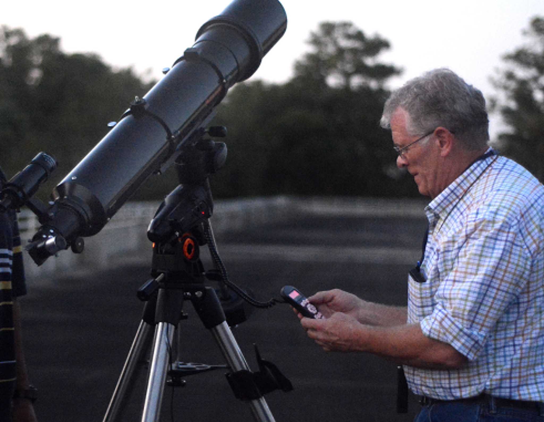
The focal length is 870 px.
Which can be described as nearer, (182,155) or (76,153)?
(182,155)

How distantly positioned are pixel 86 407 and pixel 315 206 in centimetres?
6696

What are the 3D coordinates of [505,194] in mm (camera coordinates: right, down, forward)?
(719, -50, 2691)

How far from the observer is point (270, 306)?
141 inches

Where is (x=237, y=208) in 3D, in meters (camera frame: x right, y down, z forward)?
(-1.47, -0.12, 37.78)

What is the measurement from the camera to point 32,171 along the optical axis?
3238 mm

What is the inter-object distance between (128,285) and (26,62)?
55486 mm

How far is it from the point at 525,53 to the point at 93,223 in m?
79.5

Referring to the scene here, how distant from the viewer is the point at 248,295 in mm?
3824

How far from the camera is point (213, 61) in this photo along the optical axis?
393 centimetres

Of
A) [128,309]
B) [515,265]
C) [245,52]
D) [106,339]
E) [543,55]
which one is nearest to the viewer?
[515,265]

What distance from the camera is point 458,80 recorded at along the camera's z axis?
286 centimetres

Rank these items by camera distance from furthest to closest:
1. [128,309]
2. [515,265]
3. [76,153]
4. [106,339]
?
[76,153]
[128,309]
[106,339]
[515,265]

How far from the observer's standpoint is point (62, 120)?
208 feet

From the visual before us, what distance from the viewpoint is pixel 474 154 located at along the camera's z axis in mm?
2920

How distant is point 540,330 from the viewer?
2729 mm

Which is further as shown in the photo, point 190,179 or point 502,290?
point 190,179

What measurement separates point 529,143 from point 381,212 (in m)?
14.7

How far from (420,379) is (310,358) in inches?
226

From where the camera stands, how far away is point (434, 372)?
285 cm

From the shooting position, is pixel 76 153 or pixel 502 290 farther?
pixel 76 153

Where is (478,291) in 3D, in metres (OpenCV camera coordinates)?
(0.61, 0.24, 2.59)

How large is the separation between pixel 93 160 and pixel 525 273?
5.60 feet
